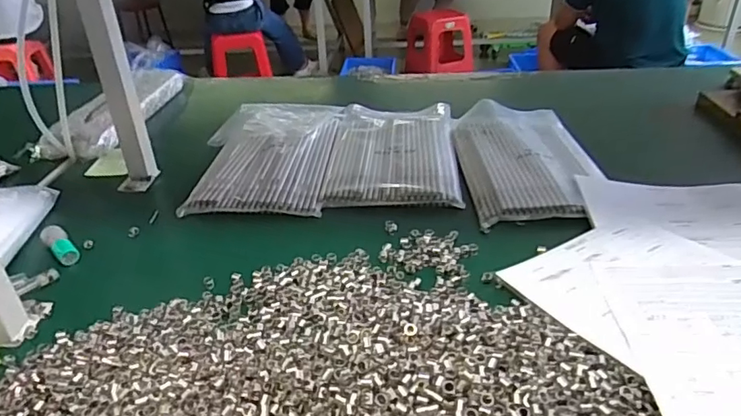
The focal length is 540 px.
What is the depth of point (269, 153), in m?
0.800
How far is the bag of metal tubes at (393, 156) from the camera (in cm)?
81.3
